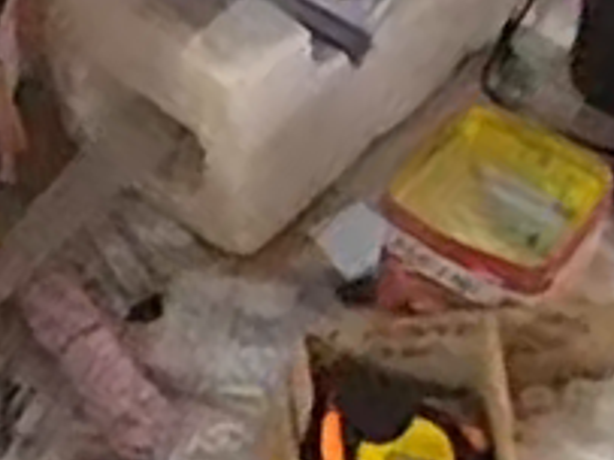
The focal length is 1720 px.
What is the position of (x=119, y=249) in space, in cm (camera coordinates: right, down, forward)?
(-9.8, 1.0, 89.8)

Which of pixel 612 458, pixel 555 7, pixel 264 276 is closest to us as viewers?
pixel 612 458

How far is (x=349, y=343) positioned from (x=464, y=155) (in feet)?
0.40

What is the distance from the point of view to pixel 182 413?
0.81 meters

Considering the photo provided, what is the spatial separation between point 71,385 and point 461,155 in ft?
0.73

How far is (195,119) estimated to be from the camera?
0.82m

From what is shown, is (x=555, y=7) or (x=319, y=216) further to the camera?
(x=555, y=7)

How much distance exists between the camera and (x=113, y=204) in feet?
3.00

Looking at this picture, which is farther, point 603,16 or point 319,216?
point 603,16

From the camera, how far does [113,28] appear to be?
82.5cm

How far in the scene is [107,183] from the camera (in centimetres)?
91.6

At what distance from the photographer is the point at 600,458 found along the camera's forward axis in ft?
2.62

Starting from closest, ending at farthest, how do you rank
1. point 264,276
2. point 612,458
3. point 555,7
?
1. point 612,458
2. point 264,276
3. point 555,7

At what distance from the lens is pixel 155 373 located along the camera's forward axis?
85.1 centimetres

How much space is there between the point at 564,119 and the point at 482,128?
118 millimetres

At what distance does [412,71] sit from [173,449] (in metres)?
0.24

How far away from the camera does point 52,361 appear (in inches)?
33.56

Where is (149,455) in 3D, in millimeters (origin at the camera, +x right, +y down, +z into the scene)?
(-74, 106, 807)

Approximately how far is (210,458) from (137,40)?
0.20 meters

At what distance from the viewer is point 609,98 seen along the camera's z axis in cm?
106.1

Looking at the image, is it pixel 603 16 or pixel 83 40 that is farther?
pixel 603 16

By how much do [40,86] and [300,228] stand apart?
15.8cm

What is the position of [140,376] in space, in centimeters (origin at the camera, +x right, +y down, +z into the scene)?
(-7.9, 7.0, 81.9)
